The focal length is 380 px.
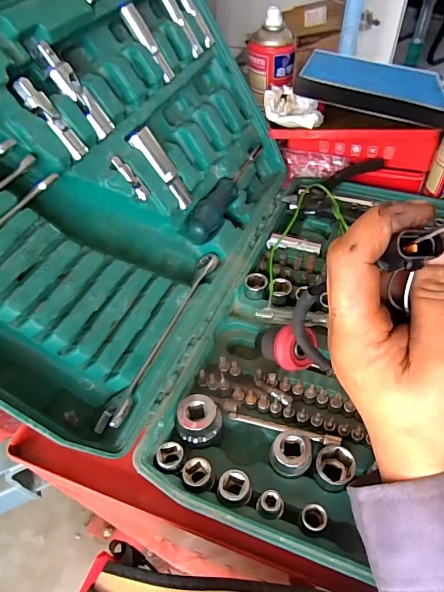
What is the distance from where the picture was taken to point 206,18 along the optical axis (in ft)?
1.62

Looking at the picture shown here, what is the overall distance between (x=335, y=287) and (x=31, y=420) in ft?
0.72

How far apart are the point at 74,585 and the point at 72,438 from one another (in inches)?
45.07

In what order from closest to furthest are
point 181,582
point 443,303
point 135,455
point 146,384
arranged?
point 443,303 → point 181,582 → point 135,455 → point 146,384

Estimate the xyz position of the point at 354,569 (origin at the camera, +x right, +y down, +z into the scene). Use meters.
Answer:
(0.091, 0.188, 0.225)

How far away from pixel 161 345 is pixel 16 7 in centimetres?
26.5

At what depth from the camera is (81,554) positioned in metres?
1.14

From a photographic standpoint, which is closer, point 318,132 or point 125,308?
point 125,308

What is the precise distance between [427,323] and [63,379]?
10.87 inches

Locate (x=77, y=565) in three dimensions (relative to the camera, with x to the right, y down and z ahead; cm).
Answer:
(-45.6, 85.8, 111.2)

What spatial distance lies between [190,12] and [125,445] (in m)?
0.46

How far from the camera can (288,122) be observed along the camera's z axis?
0.50 metres

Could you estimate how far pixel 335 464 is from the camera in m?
0.30

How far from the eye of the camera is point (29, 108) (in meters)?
0.32

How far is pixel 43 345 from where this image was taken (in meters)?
0.30

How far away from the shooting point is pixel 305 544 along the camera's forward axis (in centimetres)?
23.7

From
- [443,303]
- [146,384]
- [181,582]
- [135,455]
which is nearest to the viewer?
[443,303]

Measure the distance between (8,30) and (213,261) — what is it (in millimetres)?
233

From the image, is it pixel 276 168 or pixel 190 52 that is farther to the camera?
pixel 276 168

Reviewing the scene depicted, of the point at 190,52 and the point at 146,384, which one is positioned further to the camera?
the point at 190,52

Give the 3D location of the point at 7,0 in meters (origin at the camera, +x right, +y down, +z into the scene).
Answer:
(-0.145, -0.197, 0.319)

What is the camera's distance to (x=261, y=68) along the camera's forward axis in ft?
1.94

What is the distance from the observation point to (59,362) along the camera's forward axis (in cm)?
31.1
